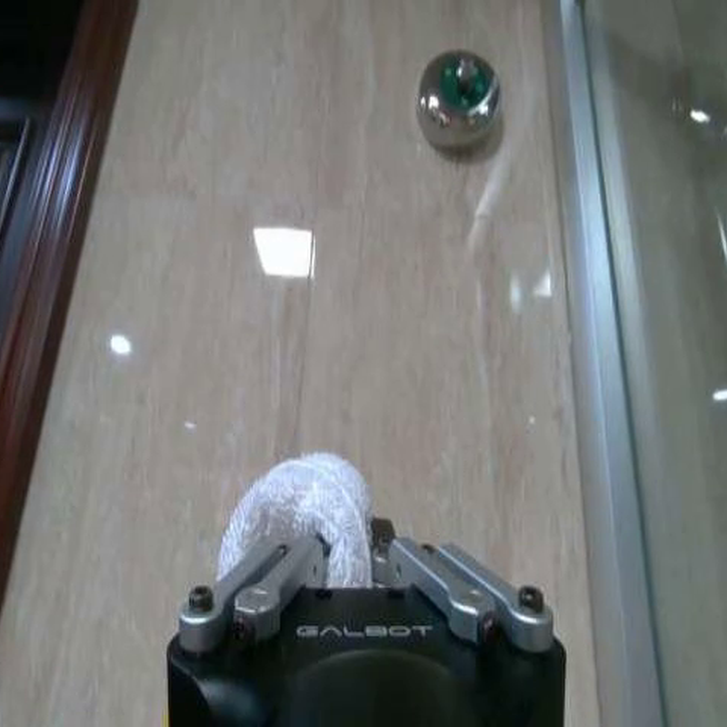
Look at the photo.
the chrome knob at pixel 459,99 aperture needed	0.084 m
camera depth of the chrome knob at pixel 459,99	0.508 m
